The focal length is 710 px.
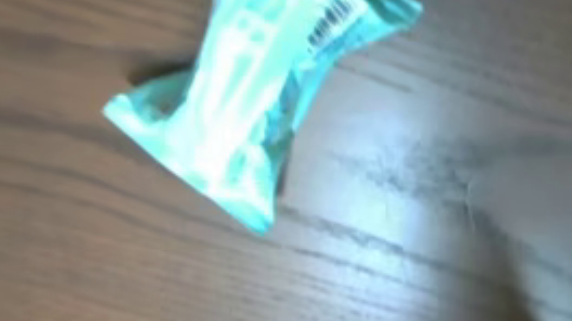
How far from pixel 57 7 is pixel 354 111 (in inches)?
5.68

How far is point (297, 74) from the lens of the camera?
0.899 feet

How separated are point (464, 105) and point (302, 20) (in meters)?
0.081

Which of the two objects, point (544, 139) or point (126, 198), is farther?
point (126, 198)

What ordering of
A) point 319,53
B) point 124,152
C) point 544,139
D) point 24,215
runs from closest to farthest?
point 319,53 → point 544,139 → point 124,152 → point 24,215

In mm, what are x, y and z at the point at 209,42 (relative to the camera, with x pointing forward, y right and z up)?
(268, -30, 46)

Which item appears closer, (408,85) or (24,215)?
(408,85)

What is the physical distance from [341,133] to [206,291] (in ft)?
0.362

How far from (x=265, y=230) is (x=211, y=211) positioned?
0.113 ft

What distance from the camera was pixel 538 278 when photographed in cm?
31.4

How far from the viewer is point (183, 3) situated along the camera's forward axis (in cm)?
30.5

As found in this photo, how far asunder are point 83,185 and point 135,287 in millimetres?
59

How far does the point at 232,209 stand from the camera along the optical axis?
0.317 m

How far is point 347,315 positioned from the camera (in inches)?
13.56

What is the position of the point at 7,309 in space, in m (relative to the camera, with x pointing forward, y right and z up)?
(0.394, -0.151, -0.079)

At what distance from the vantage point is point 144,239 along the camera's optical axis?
0.356 m

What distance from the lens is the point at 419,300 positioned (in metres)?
0.333

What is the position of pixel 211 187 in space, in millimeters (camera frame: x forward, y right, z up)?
(308, -32, -11)

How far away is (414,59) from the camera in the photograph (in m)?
0.290

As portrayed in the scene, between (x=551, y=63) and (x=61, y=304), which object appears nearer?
(x=551, y=63)

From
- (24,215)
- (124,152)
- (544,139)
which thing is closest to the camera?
(544,139)

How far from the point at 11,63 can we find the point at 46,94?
0.87 inches

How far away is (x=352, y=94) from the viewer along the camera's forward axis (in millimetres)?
303
